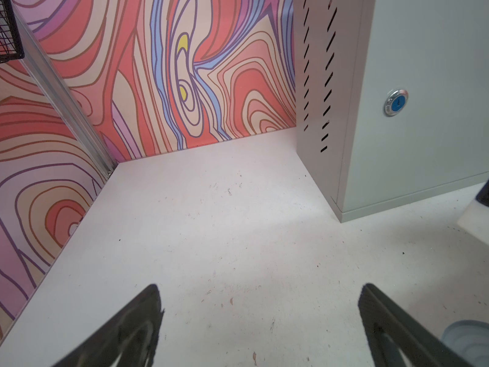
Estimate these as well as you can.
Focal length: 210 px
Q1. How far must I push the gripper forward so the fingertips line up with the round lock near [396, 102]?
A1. 16.9 cm

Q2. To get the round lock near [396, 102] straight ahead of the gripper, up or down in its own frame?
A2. Up

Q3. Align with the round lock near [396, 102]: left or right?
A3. Right

